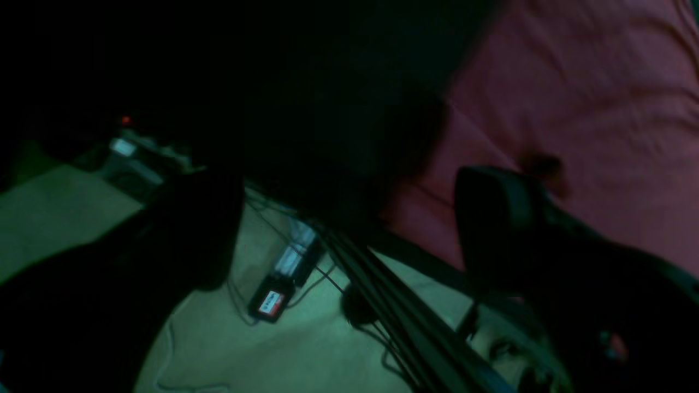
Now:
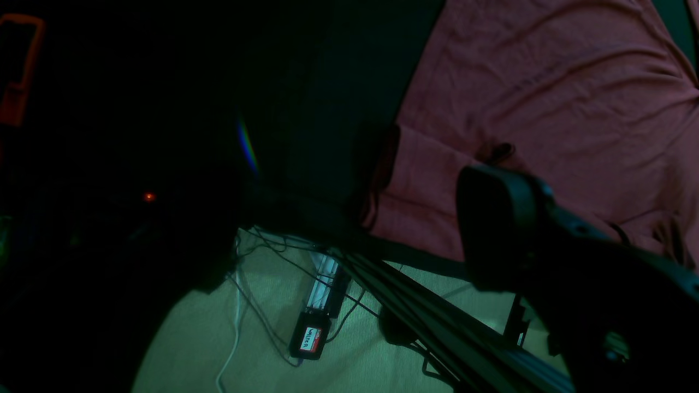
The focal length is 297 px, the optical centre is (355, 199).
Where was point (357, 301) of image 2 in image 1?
[325, 274]
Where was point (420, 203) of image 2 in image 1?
[447, 200]
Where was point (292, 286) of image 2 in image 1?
[264, 246]
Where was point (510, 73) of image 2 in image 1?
[578, 76]
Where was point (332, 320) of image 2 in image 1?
[297, 288]
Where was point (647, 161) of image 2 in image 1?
[667, 208]
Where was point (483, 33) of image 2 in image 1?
[564, 20]
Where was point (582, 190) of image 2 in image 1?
[602, 223]
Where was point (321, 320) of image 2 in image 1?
[286, 287]
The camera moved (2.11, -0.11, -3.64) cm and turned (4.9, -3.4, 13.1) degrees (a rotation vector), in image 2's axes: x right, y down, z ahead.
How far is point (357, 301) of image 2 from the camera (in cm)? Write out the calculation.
In image 1: (325, 274)
Lens distortion: small
Without the rotation = (325, 274) rotated by (-4.9, 3.4, -13.1) degrees = (363, 304)
Disparity in x = 363 - 357 = 6 px, too small to triangulate
Depth by eye ≈ 100.9 cm
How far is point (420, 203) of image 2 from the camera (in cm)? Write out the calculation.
In image 1: (447, 200)
Lens distortion: small
Without the rotation = (447, 200) rotated by (-4.9, 3.4, -13.1) degrees = (467, 202)
Disparity in x = 467 - 420 = 47 px
Pixels from centre = 467 - 355 = 112 px
Depth = (focal length * move right - pixels from centre * move ahead) / disparity = (297 * 2.11 - 112 * (-3.64)) / 47 = (626.67 - (-407.68)) / 47 = 1034.35 / 47 = 22.0 cm
